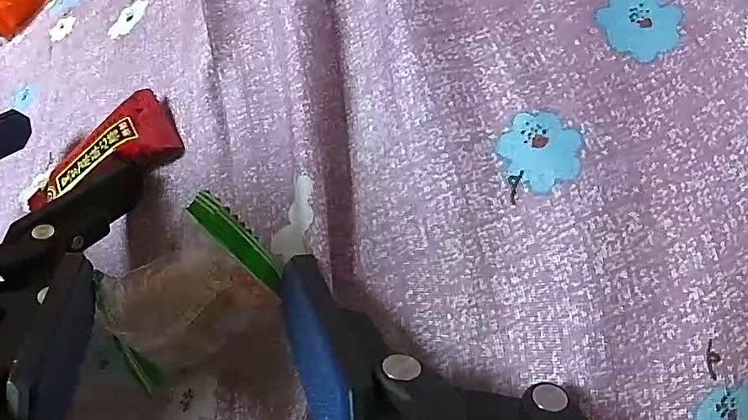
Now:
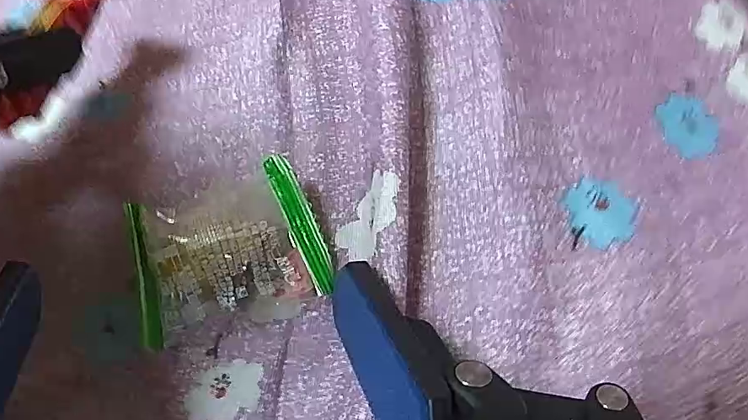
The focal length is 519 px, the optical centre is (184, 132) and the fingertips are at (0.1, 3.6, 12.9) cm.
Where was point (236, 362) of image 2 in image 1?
[198, 376]
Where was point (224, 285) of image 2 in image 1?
[186, 308]
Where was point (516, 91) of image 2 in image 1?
[423, 49]
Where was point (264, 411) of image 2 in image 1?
[221, 418]
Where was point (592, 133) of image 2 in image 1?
[522, 64]
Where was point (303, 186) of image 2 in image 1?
[240, 202]
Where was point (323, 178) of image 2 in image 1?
[256, 191]
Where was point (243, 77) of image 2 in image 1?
[186, 112]
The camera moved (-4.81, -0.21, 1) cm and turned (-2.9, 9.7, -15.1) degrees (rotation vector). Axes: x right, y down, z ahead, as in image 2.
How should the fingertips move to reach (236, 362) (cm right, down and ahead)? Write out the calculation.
In image 1: (198, 376)
Lens distortion: significant, but it mostly cancels in the depth
Corrected for the turn = (198, 376) rotated by (2.9, -9.7, 15.1) degrees = (50, 333)
Disparity in x = 50 - 236 = -186 px
Pixels from centre = 50 - 184 = -134 px
Depth = (focal length * move right - pixels from centre * move ahead) / disparity = (519 * (-4.81) - (-134) * 1) / (-186) = (-2496.39 - (-134)) / (-186) = -2362.39 / (-186) = 12.7 cm
Right of the camera ≈ 1.4 cm
Down from the camera ≈ 6.1 cm
Offset = (right, down, depth) - fingertips = (1.4, 6.1, 12.7) - (0.1, 3.6, 12.9) = (1.3, 2.5, -0.2) cm
Between the fingers? no
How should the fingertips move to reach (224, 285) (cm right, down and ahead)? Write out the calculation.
In image 1: (186, 308)
Lens distortion: small
Corrected for the turn = (186, 308) rotated by (2.9, -9.7, 15.1) degrees = (56, 266)
Disparity in x = 56 - 224 = -168 px
Pixels from centre = 56 - 184 = -128 px
Depth = (focal length * move right - pixels from centre * move ahead) / disparity = (519 * (-4.81) - (-128) * 1) / (-168) = (-2496.39 - (-128)) / (-168) = -2368.39 / (-168) = 14.1 cm
Right of the camera = (x - centre x) * depth / focal length = (224 - 184) * 14.1 / 519 = 1.1 cm
Down from the camera = (y - centre y) * depth / focal length = (285 - 132) * 14.1 / 519 = 4.2 cm
Offset = (right, down, depth) - fingertips = (1.1, 4.2, 14.1) - (0.1, 3.6, 12.9) = (1.0, 0.6, 1.2) cm
Between the fingers? maybe
